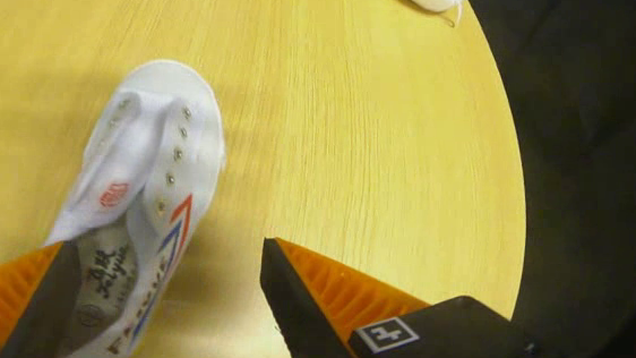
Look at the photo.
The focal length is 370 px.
Tell me the distance between the camera and the spot at pixel column 393, row 19. Reply in plain English.
The spot at pixel column 393, row 19 sits about 15.6in away.
Work out how far the wooden bench at column 344, row 136 is from the camera's viewpoint. Reply in plain English.
Maybe 12.0in.
From this vantage point, how far off is the spot at pixel column 104, row 15? Reply in plain English.
Estimated at 10.6in.
Guess how far the spot at pixel column 263, row 65 is from the lens. Reply in plain English.
Roughly 12.0in.
